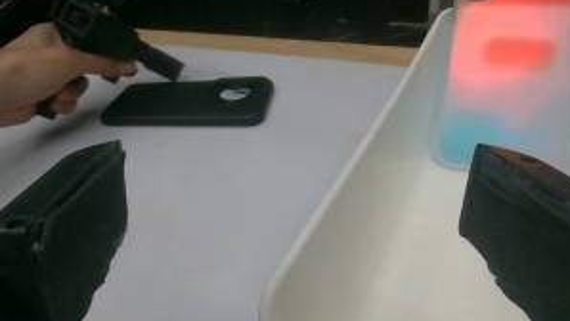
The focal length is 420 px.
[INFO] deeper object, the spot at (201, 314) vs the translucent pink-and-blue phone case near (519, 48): the translucent pink-and-blue phone case near (519, 48)
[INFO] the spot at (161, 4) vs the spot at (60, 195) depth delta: 1.474m
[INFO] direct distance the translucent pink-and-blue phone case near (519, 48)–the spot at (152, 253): 0.267m
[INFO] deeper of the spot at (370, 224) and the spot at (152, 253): the spot at (152, 253)
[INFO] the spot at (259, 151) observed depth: 0.336m
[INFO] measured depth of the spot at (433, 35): 0.258m
